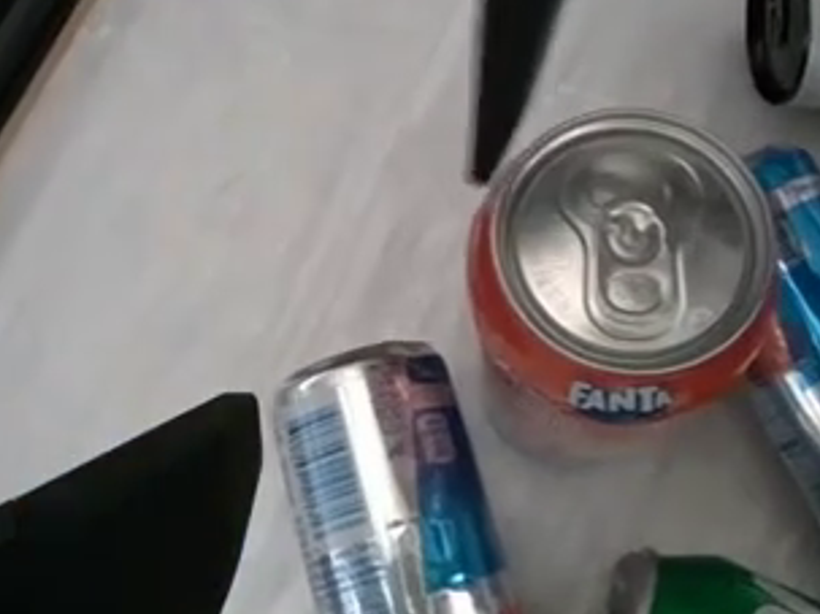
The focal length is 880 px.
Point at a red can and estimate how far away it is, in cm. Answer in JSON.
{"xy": [621, 242], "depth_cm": 16.4}
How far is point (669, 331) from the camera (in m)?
0.16
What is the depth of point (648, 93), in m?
0.31
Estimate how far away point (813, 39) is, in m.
0.27
